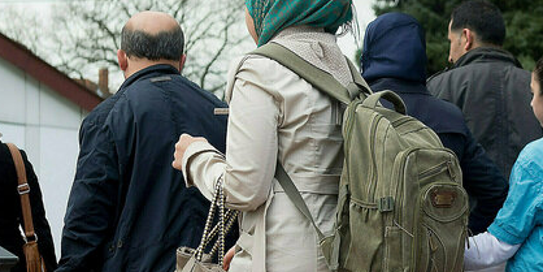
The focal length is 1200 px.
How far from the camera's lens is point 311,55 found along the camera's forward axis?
11.2 ft

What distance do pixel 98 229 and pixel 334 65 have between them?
1355mm

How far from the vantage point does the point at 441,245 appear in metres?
3.08

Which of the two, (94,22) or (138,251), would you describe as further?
(94,22)

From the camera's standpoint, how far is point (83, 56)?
43.2 m

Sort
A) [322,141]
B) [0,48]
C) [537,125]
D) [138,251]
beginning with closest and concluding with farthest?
[322,141], [138,251], [537,125], [0,48]

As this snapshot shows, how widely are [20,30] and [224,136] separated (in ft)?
133

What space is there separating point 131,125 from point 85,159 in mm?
221

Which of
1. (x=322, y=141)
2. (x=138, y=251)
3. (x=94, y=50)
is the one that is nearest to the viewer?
(x=322, y=141)

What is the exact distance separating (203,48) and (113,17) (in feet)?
11.4

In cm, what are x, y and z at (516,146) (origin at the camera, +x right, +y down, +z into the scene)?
(115, 5, 566)

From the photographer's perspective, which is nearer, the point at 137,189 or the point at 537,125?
the point at 137,189

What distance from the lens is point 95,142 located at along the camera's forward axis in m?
4.50

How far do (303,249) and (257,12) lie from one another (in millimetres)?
738

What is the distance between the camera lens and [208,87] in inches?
1635

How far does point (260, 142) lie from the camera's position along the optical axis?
324cm

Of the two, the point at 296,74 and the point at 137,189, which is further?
the point at 137,189

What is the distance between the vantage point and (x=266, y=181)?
3.23m

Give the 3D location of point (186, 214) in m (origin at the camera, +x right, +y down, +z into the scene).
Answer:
(-0.31, 0.29, 4.40)

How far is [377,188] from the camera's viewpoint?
307 cm

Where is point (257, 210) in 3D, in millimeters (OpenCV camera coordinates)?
(-37, 202, 3273)

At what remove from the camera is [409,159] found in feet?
9.99

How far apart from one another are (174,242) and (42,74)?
14517 mm
